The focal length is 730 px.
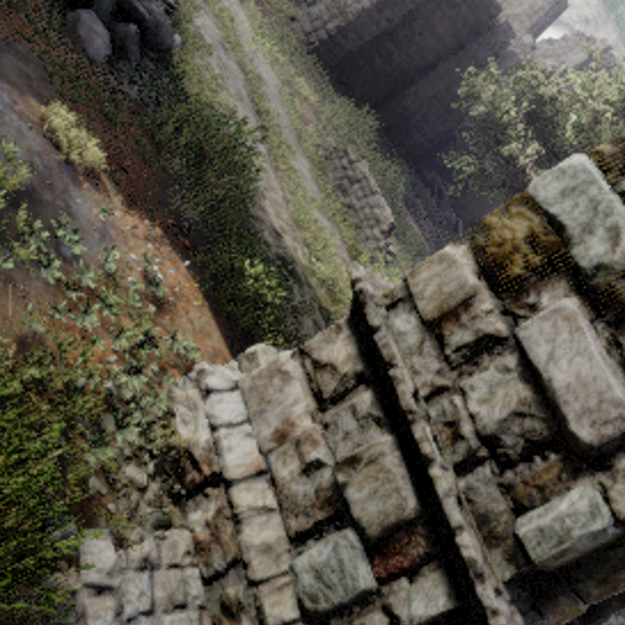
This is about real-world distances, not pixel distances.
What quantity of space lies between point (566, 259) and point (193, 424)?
3.67m

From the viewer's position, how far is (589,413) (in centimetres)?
523

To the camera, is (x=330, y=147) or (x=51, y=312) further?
(x=330, y=147)

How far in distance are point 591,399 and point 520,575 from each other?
135cm

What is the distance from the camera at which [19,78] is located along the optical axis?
771 cm

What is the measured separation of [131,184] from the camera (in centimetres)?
856

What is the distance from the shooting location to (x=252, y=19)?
58.7ft

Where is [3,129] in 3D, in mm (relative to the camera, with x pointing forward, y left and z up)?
(6995, 2819, 1733)

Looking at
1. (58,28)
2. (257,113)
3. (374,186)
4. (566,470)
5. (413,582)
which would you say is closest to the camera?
(566,470)

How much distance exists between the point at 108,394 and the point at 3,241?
1.52 meters

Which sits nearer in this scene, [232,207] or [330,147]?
[232,207]

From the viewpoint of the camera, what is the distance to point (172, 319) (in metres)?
7.89

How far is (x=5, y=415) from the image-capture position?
17.8ft

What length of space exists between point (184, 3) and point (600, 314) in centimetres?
1100

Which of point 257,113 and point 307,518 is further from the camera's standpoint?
point 257,113

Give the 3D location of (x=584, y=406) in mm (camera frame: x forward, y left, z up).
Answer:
(5253, -1986, -664)

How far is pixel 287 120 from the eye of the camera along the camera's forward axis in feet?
50.2

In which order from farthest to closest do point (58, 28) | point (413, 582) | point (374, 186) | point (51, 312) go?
point (374, 186) → point (58, 28) → point (51, 312) → point (413, 582)

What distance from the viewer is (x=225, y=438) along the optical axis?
270 inches

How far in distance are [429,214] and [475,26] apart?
6836 mm

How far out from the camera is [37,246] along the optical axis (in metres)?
6.61

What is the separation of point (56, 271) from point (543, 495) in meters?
4.37

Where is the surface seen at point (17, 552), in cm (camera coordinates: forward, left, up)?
(479, 169, -136)
